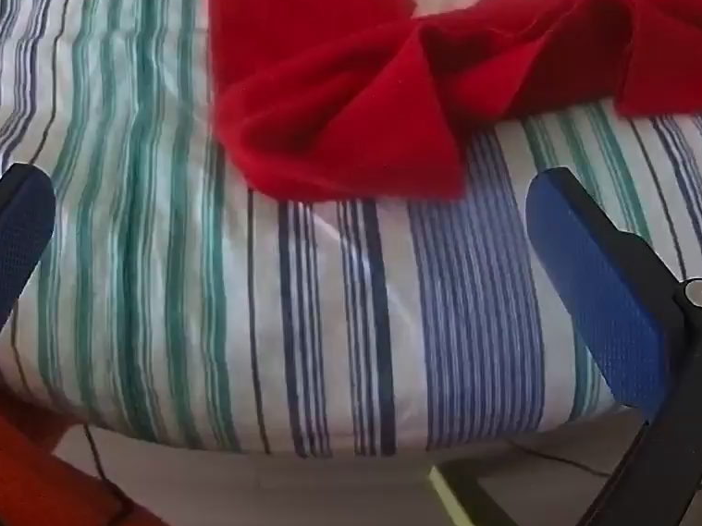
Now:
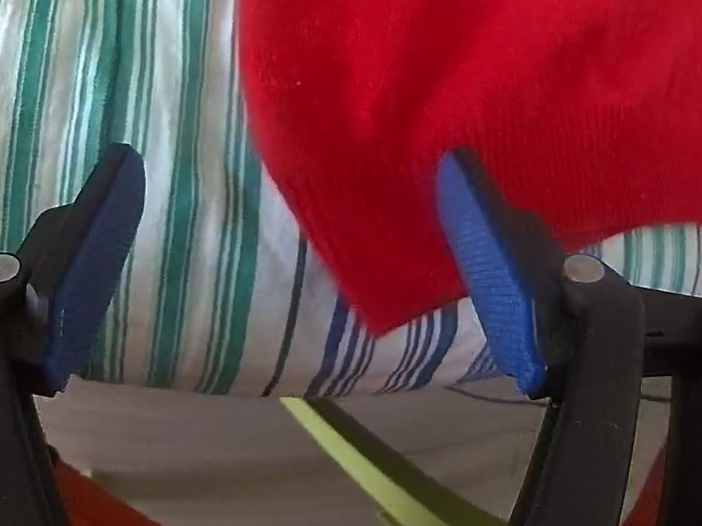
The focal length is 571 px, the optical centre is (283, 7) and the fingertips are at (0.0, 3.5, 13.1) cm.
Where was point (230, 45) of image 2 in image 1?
[203, 217]
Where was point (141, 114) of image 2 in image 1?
[145, 267]
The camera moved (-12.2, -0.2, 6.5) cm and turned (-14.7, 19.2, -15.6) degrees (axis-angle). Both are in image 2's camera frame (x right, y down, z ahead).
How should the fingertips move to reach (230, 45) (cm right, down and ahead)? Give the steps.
Same point in image 1: (203, 217)
Lens distortion: small
Corrected for the turn = (203, 217) rotated by (14.7, -19.2, 15.6) degrees = (-37, 20)
Parallax in x = -37 - 230 = -267 px
Pixels from centre = -37 - 283 = -320 px
Depth = (focal length · move right - pixels from centre · move ahead) / parallax = (571 · (-12.2) - (-320) · 6.5) / (-267) = (-6966.2 - (-2080)) / (-267) = -4886.2 / (-267) = 18.3 cm
Right of the camera = (x - centre x) · depth / focal length = (230 - 283) · 18.3 / 571 = -1.7 cm
Down from the camera = (y - centre y) · depth / focal length = (45 - 7) · 18.3 / 571 = 1.2 cm
From the fingertips = (right, down, depth) - fingertips = (-1.7, 1.2, 18.3) - (0.0, 3.5, 13.1) = (-1.7, -2.3, 5.2) cm
Would closing now pinch that exact spot? no
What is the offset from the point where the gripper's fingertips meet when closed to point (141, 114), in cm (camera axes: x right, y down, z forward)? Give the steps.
Same point in image 1: (145, 267)
Lens distortion: too large to triangulate
Estimated depth ≈ 15.7 cm
Right of the camera = (x - centre x) · depth / focal length = (141 - 283) · 15.7 / 571 = -3.9 cm
Down from the camera = (y - centre y) · depth / focal length = (114 - 7) · 15.7 / 571 = 2.9 cm
From the fingertips = (right, down, depth) - fingertips = (-3.9, 2.9, 15.7) - (0.0, 3.5, 13.1) = (-3.9, -0.6, 2.6) cm
Would closing now pinch that exact spot? no
